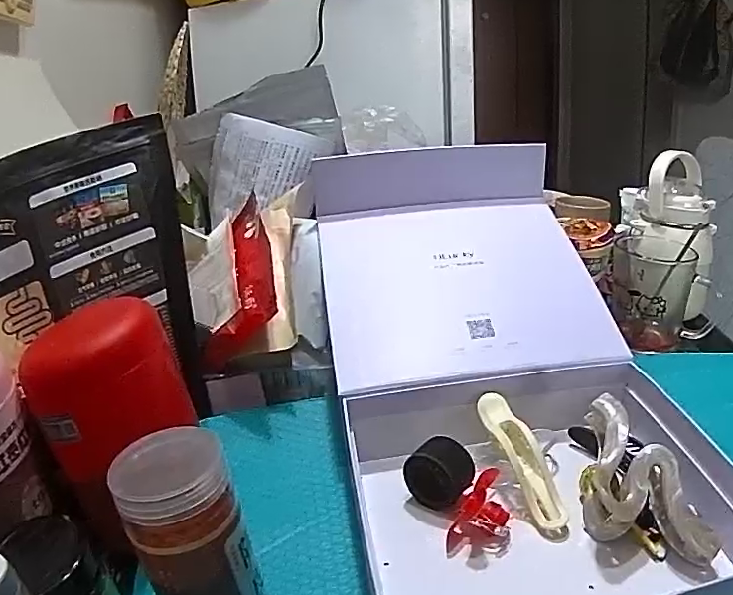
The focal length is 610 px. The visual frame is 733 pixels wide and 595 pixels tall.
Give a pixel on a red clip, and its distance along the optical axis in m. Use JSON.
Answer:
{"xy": [476, 520], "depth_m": 0.339}

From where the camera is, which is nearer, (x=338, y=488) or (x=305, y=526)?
(x=305, y=526)

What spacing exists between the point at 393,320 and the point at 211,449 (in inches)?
8.78

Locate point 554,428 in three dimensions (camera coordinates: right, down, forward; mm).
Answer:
(143, 98, 441)

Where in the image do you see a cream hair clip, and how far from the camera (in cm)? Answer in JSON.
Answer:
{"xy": [523, 460], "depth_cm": 37.1}

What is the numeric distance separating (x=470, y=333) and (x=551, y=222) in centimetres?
17.4

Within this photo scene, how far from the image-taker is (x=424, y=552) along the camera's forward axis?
34.0 cm

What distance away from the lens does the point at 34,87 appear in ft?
1.96

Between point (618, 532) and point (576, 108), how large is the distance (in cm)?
376.1

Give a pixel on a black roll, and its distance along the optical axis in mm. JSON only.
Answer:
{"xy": [436, 470], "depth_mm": 362}

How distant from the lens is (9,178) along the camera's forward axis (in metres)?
0.38

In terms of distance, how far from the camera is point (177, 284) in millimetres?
466

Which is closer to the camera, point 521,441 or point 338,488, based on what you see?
point 521,441

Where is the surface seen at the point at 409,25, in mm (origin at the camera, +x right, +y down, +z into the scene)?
(59, -502, 1035)

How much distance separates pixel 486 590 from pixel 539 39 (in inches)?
157.22

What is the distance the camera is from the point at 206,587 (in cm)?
25.8

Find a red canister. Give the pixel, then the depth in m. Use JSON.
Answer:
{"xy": [106, 388], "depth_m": 0.327}

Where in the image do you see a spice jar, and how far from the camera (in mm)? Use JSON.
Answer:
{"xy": [196, 537], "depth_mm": 250}

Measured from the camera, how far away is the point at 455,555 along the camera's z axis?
335mm

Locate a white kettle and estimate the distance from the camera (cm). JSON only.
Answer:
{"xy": [677, 239], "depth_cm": 58.9}

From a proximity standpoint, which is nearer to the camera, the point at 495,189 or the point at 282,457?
the point at 282,457

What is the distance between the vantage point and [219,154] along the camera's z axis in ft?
2.21

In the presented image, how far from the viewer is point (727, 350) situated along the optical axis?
582 mm
